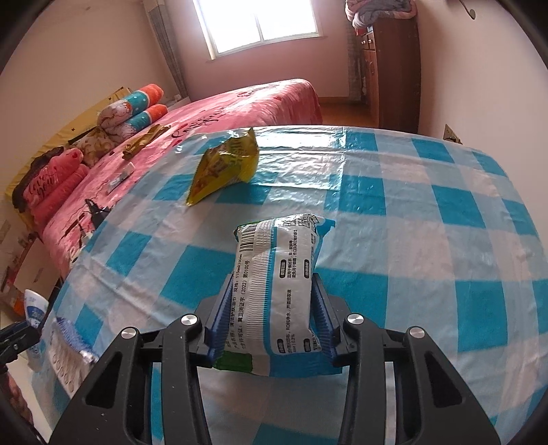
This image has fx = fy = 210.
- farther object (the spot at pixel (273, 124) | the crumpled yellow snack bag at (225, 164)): the spot at pixel (273, 124)
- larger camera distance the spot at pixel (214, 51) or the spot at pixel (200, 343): the spot at pixel (214, 51)
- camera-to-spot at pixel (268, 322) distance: 0.092m
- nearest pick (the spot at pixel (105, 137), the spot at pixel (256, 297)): the spot at pixel (256, 297)
